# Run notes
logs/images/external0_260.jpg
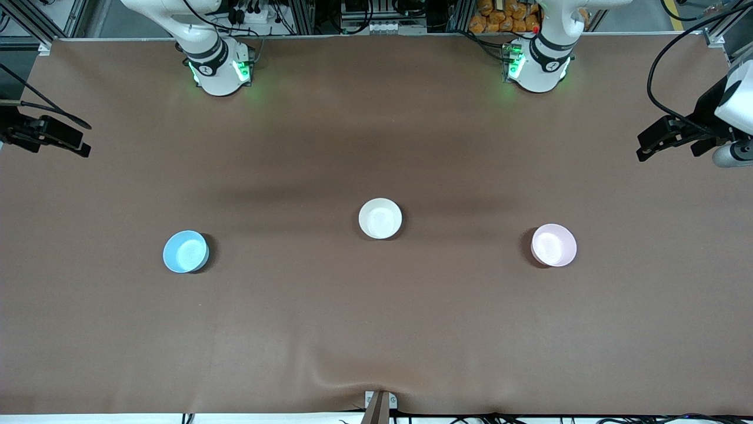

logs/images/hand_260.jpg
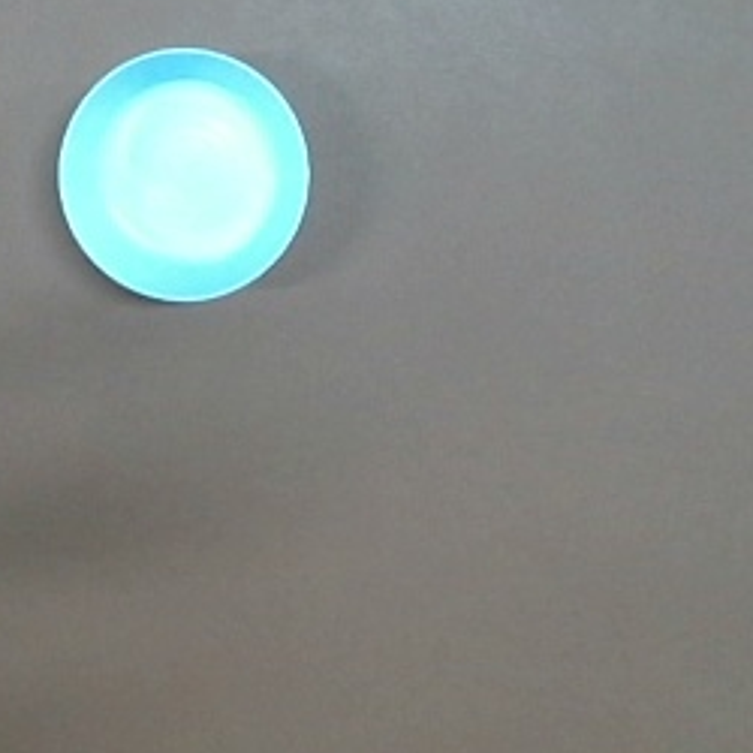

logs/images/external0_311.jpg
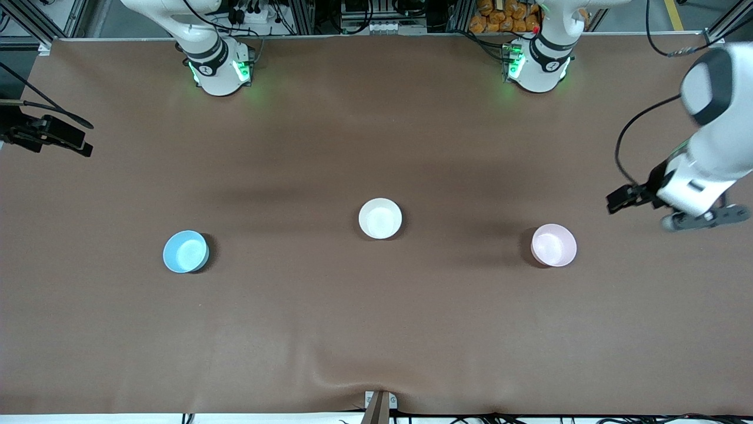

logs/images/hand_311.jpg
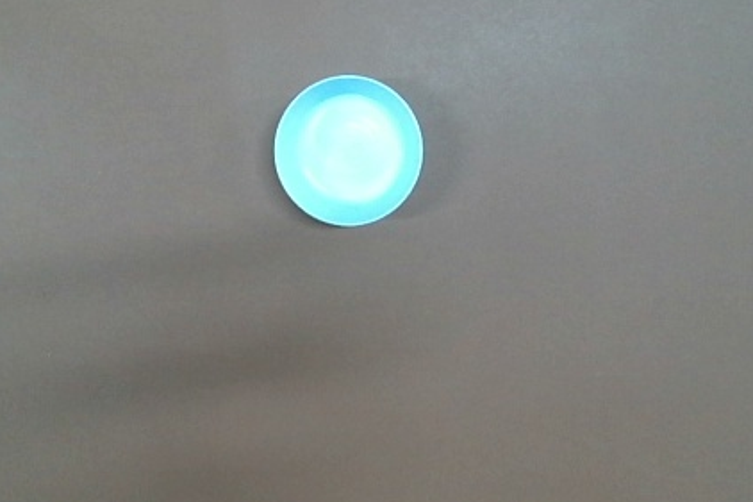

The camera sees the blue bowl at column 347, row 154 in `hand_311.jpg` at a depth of 60 cm.
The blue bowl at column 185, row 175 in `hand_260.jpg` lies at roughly 60 cm from the camera.
